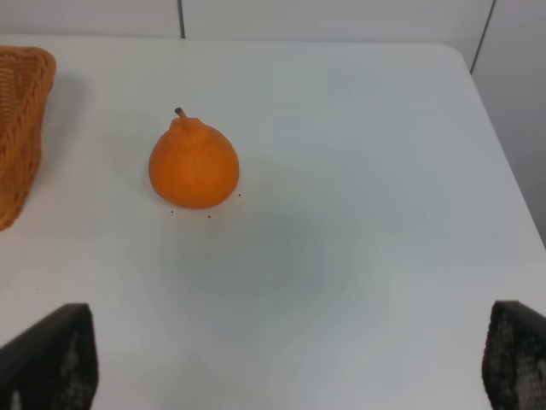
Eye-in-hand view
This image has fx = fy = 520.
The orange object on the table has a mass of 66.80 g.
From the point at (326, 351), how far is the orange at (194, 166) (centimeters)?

18.3 centimetres.

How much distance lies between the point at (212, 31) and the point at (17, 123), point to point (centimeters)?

32.2 centimetres.

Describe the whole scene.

A mostly empty white table holds a rounded orange object with a short dark stem, left of center. Part of a brown container is visible at the left edge. Dark gripper fingers show at the lower left and lower right.

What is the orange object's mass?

The orange object's mass is 66.80 g.

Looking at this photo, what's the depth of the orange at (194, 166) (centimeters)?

43.4 centimetres.

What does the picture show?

An orange, pear-shaped fruit-like object with a short dark stem sits on a white table, with part of a brown container at the left edge.

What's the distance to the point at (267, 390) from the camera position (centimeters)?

36.7 centimetres.

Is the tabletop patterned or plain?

The tabletop is plain, with no pattern on it.

